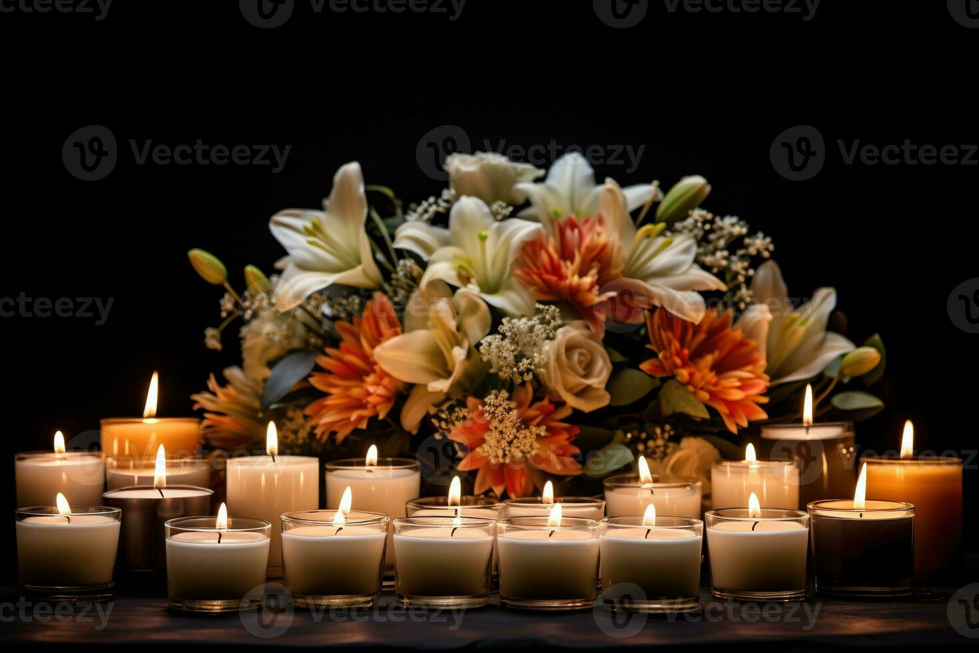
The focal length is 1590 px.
- How much distance separates the camera from the clear glass candle cup at pixel (216, 563)?
- 90 cm
- Which one is less deep in the scene, the spot at (214, 73) or the glass votive candle holder at pixel (334, 557)?
- the glass votive candle holder at pixel (334, 557)
- What is the Euclidean distance between the glass votive candle holder at pixel (334, 557) and the spot at (939, 86)?
- 63 cm
- depth from camera for the flower bouquet at pixel (522, 329)
- 103 cm
- What's the distance from my viewpoint to the spot at (939, 86)?
- 123 cm
- I'm checking: the spot at (178, 377) further than 190 cm from the camera? Return a boolean.
- false
- Estimate the camera's range to the spot at (857, 283).
- 125 cm
- Find the distance between the clear glass candle cup at pixel (216, 563) and the flower bouquet at pixel (522, 329).
- 26 cm
